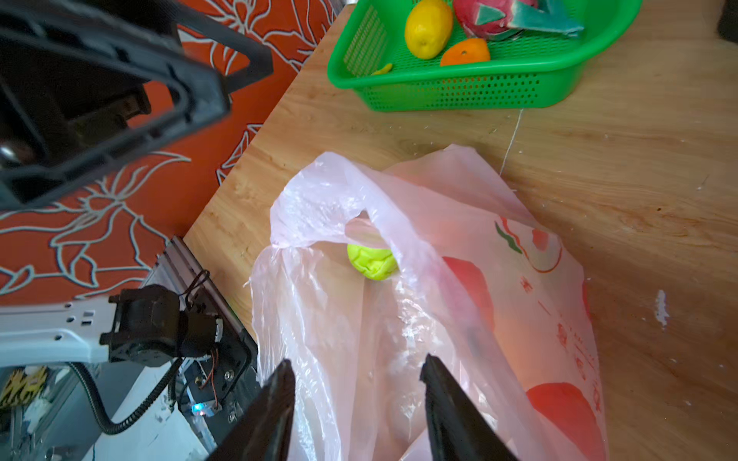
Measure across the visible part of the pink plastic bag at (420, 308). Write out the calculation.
Physical size ~ 31.3 cm
Opposite edges: (253, 318), (585, 300)
Size in pixels = sqrt((585 - 253)**2 + (318 - 300)**2) = 332 px
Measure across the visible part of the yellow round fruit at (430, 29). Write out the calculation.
Physical size ~ 7.2 cm
Opposite edges: (405, 29), (451, 29)
Size in pixels = 451 - 405 = 46 px
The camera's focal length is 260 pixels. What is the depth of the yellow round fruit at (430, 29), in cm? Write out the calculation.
Distance = focal length * physical size / size in pixels = 260 * 7.2 / 46 = 40.7 cm
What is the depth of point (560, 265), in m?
0.21
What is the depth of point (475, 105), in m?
0.36
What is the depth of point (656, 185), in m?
0.26
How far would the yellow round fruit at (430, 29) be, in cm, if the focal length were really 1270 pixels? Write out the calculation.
Distance = focal length * physical size / size in pixels = 1270 * 7.2 / 46 = 198.8 cm
